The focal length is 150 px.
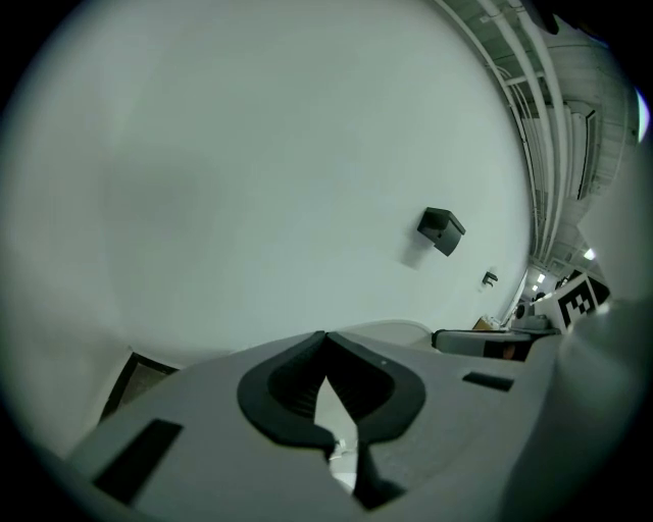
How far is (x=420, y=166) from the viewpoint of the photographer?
1.453 ft

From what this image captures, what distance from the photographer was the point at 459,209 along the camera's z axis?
22.57 inches

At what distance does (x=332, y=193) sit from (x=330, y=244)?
0.477ft

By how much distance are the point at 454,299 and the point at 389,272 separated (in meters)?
0.720

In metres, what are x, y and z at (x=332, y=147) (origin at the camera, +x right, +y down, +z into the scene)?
(0.017, -0.294, 0.355)

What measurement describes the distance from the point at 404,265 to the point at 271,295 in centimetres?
50.2

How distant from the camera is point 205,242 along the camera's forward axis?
347 millimetres

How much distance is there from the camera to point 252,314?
459 millimetres

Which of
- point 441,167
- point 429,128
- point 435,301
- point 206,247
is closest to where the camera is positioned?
point 206,247

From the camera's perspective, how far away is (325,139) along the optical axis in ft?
1.124

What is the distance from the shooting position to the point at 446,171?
18.89 inches

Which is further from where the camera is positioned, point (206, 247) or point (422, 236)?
point (422, 236)

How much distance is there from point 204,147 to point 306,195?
290 millimetres

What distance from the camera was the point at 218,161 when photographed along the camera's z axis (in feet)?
0.955

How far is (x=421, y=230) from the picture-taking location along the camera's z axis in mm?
525

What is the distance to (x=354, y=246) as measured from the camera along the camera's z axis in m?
0.478

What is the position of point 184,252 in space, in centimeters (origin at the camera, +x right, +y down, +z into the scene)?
(-38.8, -1.7, 33.5)

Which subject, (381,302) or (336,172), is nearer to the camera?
(336,172)

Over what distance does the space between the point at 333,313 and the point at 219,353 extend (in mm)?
472

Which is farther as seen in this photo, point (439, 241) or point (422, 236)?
point (422, 236)

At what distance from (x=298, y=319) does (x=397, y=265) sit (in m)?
0.420

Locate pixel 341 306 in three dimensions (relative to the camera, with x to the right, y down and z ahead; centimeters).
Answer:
(5.7, 17.7, 55.1)

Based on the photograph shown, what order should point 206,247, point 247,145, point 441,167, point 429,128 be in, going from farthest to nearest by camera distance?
point 441,167
point 429,128
point 206,247
point 247,145
